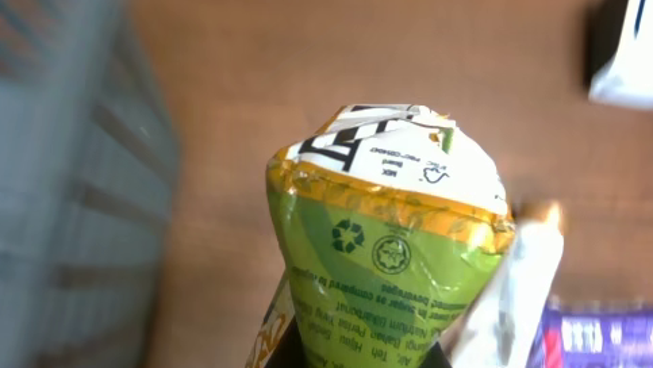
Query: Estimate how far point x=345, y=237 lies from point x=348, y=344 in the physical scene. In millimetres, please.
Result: around 15 mm
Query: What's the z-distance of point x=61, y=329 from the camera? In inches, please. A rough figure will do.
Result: around 14 in
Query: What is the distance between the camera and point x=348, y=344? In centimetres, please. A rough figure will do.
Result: around 6 cm
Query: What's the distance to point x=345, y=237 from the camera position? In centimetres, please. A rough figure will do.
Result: around 6 cm
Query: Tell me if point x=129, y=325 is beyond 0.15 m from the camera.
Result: yes
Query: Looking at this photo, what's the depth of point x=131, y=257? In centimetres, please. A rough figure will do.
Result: around 38 cm
